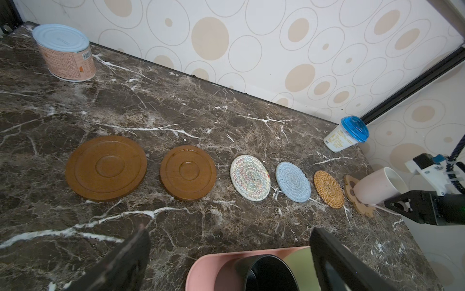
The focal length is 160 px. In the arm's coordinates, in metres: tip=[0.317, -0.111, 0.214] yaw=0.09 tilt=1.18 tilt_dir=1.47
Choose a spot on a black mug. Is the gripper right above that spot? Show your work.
Black mug: pixel (244, 280)
Where the gripper would land: (174, 265)
Offset right in the image ≈ 0.066 m
Offset up in the image ≈ -0.017 m
Image right, in the arm's axes = (cos(yaw), sin(yaw)) = (cos(0.09), sin(0.09)) = (0.996, 0.090)
Image up, in the arm's axes = (-sin(yaw), cos(yaw)) = (-0.090, 0.996)
Move = offset right × image right + offset up × image up = 0.066 × (0.996, 0.090) + (-0.017) × (-0.090, 0.996) = (0.067, -0.011) m
New position = tip + move = (0.317, -0.111) + (0.067, -0.011) = (0.384, -0.122) m
Distance to move = √(0.067² + (-0.011)²) = 0.068 m
Lined up (within 0.02 m)? 0.068 ≥ 0.02, so no
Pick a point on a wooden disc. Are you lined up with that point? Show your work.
Wooden disc: pixel (107, 164)
Where the gripper would land: (174, 265)
Offset right in the image ≈ -0.135 m
Offset up in the image ≈ 0.126 m
Image right, in the arm's axes = (cos(yaw), sin(yaw)) = (cos(0.09), sin(0.09)) = (0.996, 0.090)
Image up, in the arm's axes = (-sin(yaw), cos(yaw)) = (-0.090, 0.996)
Move = offset right × image right + offset up × image up = -0.135 × (0.996, 0.090) + 0.126 × (-0.090, 0.996) = (-0.146, 0.113) m
New position = tip + move = (0.317, -0.111) + (-0.146, 0.113) = (0.171, 0.002) m
Distance to move = √((-0.146)² + 0.113²) = 0.185 m
Lined up (within 0.02 m)? 0.185 ≥ 0.02, so no
